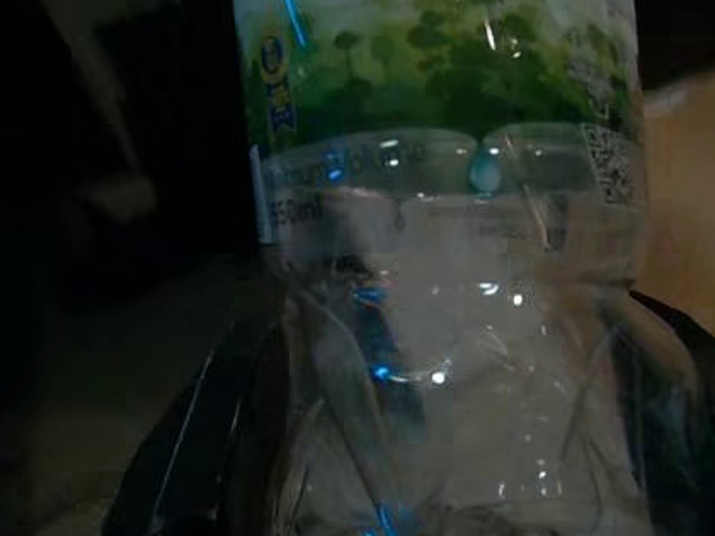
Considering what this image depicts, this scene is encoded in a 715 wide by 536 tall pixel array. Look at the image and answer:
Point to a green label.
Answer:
(434,39)

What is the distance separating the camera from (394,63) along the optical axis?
0.246 feet

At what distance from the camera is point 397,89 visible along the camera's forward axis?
75 mm

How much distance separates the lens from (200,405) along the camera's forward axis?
0.076m

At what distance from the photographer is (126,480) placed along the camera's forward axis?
7.1 centimetres

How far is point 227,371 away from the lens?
0.080 m

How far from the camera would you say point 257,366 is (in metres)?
0.079

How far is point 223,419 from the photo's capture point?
75 millimetres

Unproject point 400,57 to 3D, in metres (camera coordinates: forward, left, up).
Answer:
(0.075, -0.005, 0.023)

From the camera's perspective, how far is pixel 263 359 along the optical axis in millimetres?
84
